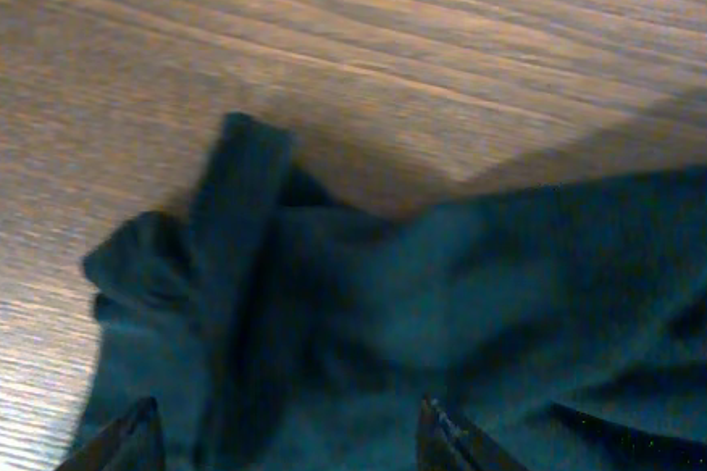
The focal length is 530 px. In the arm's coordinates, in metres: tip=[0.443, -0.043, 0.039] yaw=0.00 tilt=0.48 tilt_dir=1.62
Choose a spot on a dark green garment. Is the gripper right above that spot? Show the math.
Dark green garment: at (588, 308)
Going straight down, the gripper lands at: (292, 384)
Gap right in the image ≈ 0.071 m
Gap up in the image ≈ 0.018 m
Image right, in the arm's axes = (cos(yaw), sin(yaw)) = (cos(0.00), sin(0.00)) = (1.000, 0.000)
Image up, in the arm's axes = (-sin(yaw), cos(yaw)) = (0.000, 1.000)
Move = gap right × image right + gap up × image up = 0.071 × (1.000, 0.000) + 0.018 × (0.000, 1.000) = (0.071, 0.018) m
New position = tip + move = (0.443, -0.043) + (0.071, 0.018) = (0.514, -0.025) m
Distance to move = √(0.071² + 0.018²) = 0.073 m
Lined up (within 0.02 m)? 0.073 ≥ 0.02, so no
